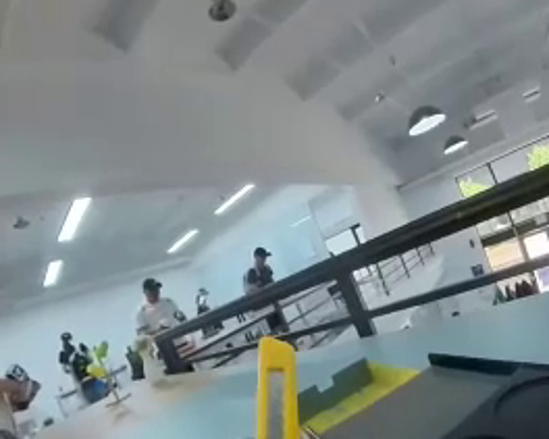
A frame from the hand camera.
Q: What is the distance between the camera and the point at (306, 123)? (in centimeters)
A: The point at (306, 123) sits about 489.7 centimeters away.
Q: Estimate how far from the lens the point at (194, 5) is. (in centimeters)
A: It's 287.8 centimeters away.
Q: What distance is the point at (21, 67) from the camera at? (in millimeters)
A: Its depth is about 2078 millimeters.
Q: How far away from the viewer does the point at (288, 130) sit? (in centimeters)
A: About 446.0 centimeters.
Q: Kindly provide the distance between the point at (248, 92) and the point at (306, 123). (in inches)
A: Best guess: 45.3 inches.
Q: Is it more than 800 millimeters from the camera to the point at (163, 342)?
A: Yes.
